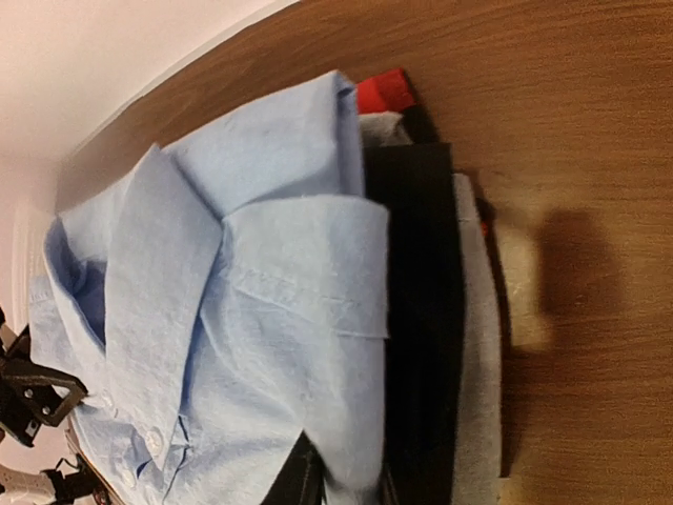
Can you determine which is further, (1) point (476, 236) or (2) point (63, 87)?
(2) point (63, 87)

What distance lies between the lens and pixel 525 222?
0.569 feet

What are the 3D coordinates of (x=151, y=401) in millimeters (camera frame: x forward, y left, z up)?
(133, 84, -67)

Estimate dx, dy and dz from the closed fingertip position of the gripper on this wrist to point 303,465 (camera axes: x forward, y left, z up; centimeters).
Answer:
(-2.2, 1.0, 0.6)

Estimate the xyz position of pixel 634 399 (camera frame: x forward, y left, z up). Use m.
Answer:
(0.133, -0.155, -0.079)

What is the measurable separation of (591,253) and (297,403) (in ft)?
0.528

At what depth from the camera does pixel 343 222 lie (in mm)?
82

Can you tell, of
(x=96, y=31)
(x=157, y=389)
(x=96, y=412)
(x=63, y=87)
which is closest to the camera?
(x=157, y=389)

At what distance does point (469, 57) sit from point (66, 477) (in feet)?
3.258

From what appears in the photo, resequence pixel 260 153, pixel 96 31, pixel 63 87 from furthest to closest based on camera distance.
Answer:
pixel 63 87
pixel 96 31
pixel 260 153

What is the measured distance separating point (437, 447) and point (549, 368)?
81mm

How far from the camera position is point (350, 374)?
75 mm

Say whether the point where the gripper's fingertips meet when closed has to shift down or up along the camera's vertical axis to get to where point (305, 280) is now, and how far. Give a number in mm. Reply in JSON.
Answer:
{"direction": "up", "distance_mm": 47}

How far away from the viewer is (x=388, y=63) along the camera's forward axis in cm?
22.0

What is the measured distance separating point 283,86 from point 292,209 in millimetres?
222

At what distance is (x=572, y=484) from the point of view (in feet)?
0.473

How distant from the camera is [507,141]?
0.586 feet

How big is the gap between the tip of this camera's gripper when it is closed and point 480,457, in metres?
0.082

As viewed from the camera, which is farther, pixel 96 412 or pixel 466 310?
pixel 96 412

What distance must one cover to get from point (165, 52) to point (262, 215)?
41.1cm

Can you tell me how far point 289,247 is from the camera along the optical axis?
0.091 metres

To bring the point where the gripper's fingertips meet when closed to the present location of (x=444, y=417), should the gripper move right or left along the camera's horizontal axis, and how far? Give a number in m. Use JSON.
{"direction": "right", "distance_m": 0.039}

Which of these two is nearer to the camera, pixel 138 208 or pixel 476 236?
pixel 138 208

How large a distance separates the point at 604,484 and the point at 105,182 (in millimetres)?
679

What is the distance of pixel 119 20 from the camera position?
0.290 metres

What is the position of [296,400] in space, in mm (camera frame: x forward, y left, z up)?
(82, 11, -37)

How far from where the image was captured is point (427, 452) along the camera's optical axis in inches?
4.94
